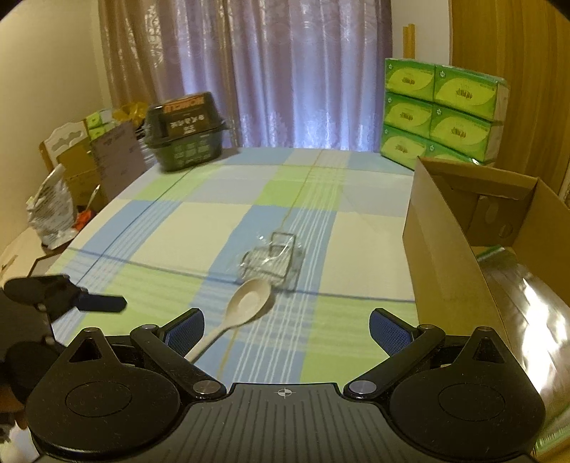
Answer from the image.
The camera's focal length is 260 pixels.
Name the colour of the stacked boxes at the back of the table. Bright green
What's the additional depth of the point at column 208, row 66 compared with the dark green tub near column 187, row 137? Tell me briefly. About 63.5 cm.
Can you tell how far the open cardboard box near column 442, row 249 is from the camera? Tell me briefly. Around 20.5 cm.
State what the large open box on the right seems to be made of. Cardboard
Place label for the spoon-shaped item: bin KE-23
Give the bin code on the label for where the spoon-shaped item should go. KE-23
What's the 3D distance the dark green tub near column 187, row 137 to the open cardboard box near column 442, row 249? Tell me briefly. Around 56.7 cm, point to point.
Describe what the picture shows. A black gripper reaches over a pale tabletop holding a spoon-shaped item, a small shiny pack and several containers, with curtains and windows behind.
